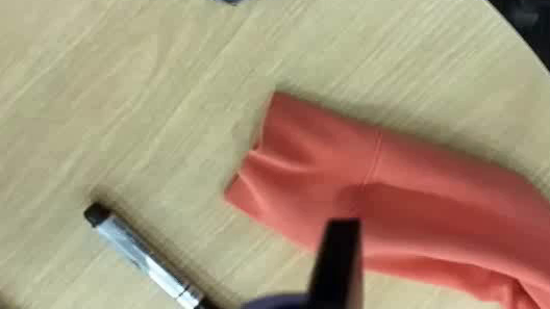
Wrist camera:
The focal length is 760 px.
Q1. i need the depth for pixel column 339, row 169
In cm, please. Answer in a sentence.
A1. It's roughly 50.8 cm from the lens.

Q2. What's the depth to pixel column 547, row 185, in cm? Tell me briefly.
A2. Roughly 52.4 cm.

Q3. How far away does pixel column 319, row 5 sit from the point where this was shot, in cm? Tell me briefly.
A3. Depth: 49.4 cm.

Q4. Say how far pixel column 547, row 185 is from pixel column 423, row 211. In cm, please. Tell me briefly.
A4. Straight line: 10.0 cm.

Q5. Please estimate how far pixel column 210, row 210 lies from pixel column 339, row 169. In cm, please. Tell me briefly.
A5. 9.8 cm or so.

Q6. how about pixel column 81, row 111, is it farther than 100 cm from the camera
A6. no

